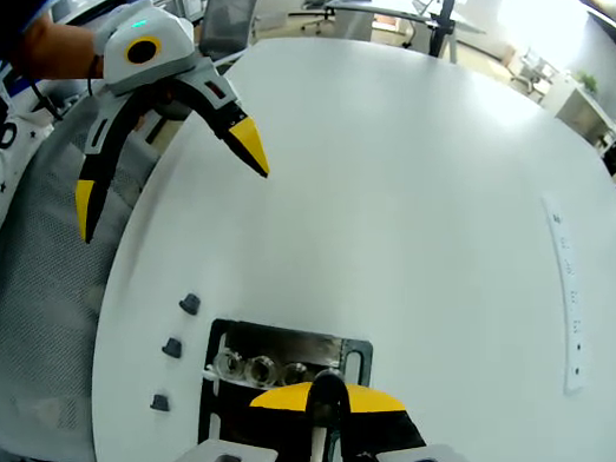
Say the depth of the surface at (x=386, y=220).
242 mm.
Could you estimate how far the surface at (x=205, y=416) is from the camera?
155 mm.
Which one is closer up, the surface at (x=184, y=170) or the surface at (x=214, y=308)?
The surface at (x=214, y=308).
